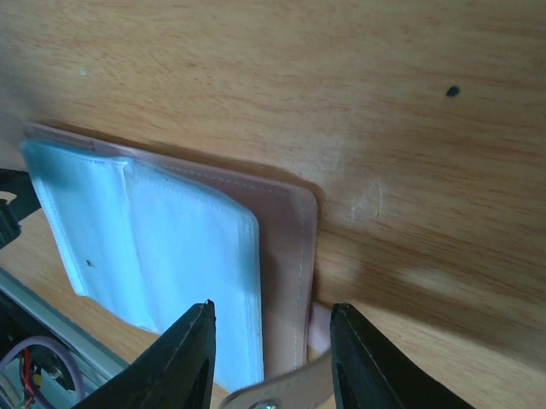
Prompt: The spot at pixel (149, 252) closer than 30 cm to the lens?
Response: yes

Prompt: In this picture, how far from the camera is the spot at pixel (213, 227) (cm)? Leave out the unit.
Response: 10.5

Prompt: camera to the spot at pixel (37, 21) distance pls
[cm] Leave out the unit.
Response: 12.9

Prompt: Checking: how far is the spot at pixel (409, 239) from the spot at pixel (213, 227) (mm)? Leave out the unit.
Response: 56

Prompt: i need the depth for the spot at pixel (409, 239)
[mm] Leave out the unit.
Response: 85

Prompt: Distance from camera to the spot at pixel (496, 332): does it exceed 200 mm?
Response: no

